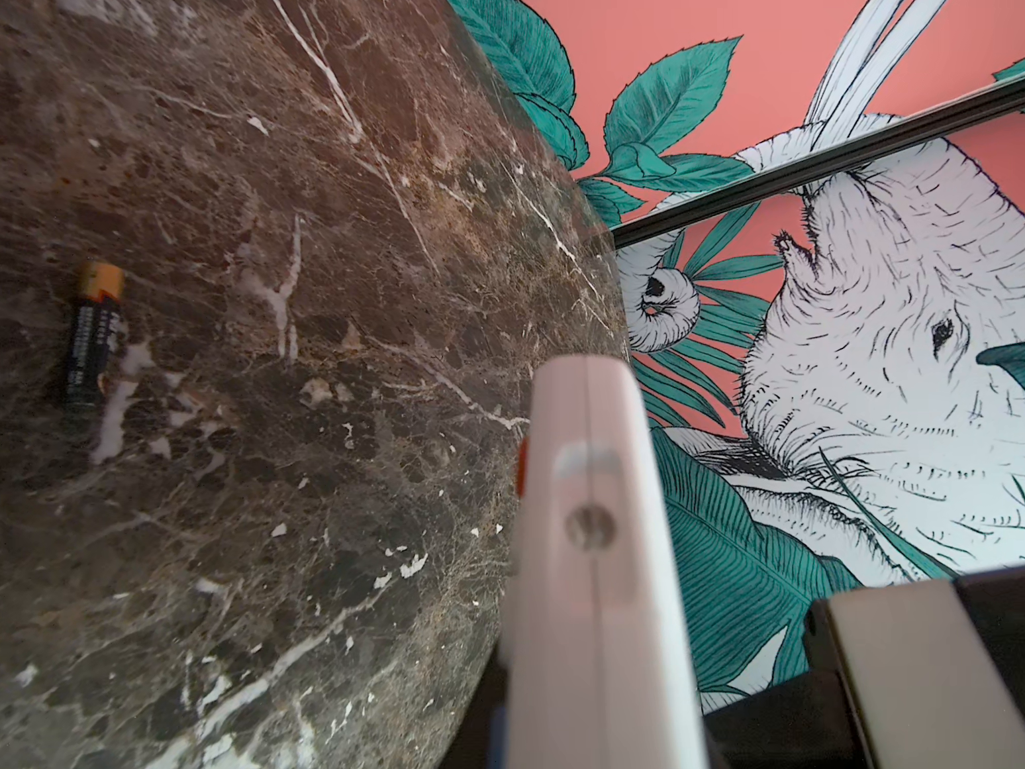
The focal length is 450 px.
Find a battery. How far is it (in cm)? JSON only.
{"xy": [97, 305], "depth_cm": 13.9}
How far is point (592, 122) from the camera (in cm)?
64.8
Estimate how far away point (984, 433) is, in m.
0.643
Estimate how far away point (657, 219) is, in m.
0.881
